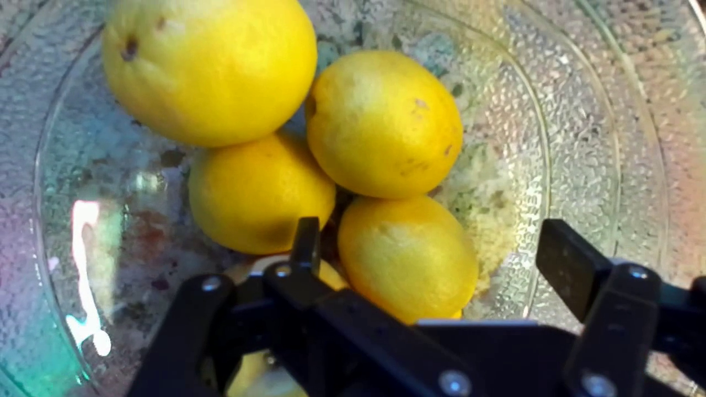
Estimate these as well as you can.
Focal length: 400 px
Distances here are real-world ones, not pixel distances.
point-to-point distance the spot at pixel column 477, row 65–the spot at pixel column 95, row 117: 0.176 m
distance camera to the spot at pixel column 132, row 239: 0.212 m
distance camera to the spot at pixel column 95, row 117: 0.180 m
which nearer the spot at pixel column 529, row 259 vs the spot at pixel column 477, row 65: the spot at pixel column 477, row 65
